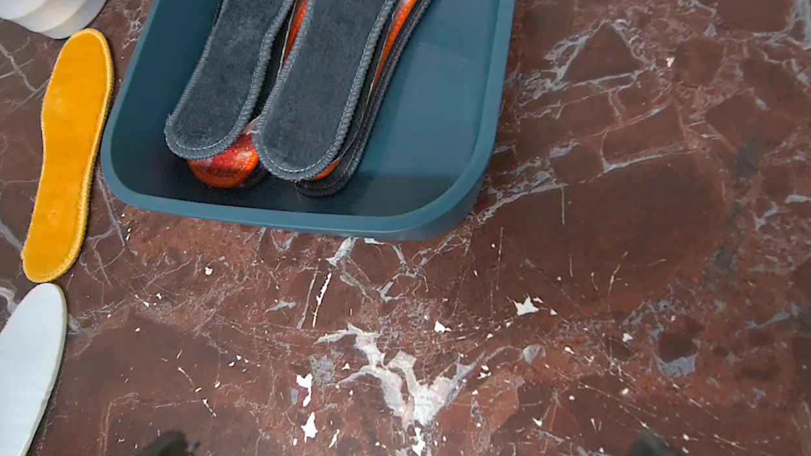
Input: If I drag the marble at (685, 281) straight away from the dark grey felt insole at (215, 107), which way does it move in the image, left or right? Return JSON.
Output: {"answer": "right"}
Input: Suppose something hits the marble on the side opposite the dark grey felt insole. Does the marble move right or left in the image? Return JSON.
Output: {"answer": "left"}
